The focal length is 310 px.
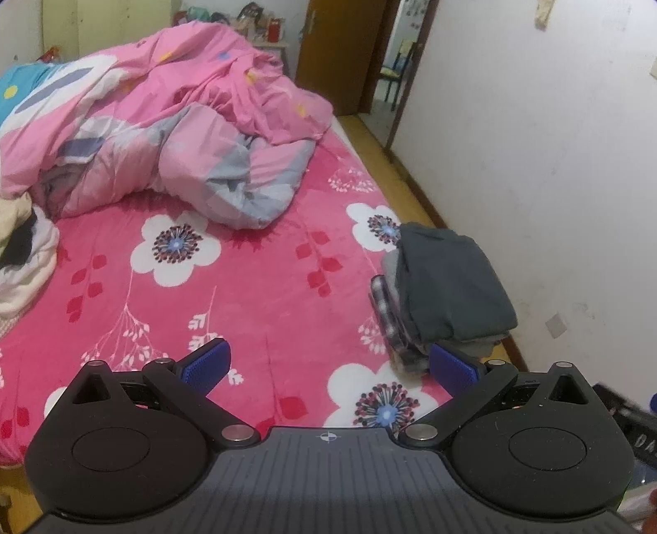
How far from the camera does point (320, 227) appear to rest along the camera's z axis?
862mm

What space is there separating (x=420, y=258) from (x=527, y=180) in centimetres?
102.1

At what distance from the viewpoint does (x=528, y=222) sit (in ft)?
3.874

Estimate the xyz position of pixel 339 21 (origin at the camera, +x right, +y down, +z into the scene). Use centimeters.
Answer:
(8.7, -199.5, 193.2)

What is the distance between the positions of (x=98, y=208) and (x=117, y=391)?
3.204 feet

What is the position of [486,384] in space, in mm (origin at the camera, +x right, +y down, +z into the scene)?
(47, 35, 80)

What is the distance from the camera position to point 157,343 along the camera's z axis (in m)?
0.558

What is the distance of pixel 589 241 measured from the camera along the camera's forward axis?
87.4 centimetres

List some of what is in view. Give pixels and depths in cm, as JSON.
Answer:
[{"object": "pink flowered bed", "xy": [254, 295], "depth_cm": 68.6}, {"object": "crumpled pink quilt", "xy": [170, 133], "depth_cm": 63.7}]

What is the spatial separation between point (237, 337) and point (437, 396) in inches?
17.23

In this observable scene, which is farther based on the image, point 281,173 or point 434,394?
point 281,173

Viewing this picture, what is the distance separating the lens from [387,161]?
7.609 feet

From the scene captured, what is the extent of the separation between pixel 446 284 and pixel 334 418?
0.321m

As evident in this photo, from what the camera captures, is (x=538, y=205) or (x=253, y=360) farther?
(x=538, y=205)

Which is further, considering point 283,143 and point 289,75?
point 289,75

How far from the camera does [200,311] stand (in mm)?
631

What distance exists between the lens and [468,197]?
1.567 meters

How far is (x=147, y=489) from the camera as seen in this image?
0.123 ft
